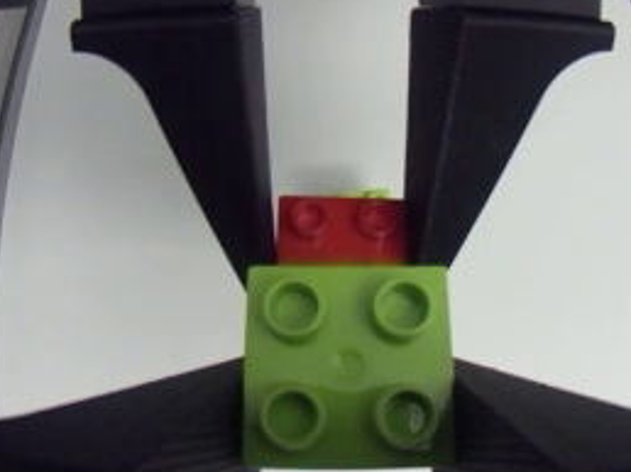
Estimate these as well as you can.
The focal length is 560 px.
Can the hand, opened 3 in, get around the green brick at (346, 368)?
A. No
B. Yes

B

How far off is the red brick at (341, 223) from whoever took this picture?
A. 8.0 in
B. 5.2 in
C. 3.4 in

B

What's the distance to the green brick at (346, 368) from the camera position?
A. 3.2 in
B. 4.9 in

A

